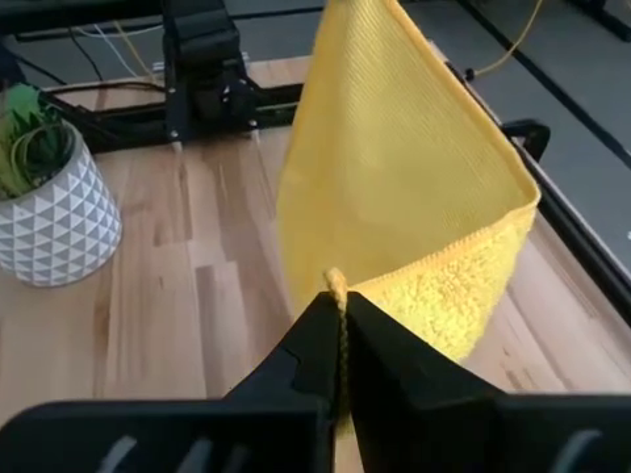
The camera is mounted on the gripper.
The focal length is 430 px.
point 13,153 z distance from camera:
346 mm
depth reading for point 279,300:
440 mm
distant one of point 593,61, point 251,117:
point 593,61
point-to-point distance point 488,87–point 251,117:
2091 mm
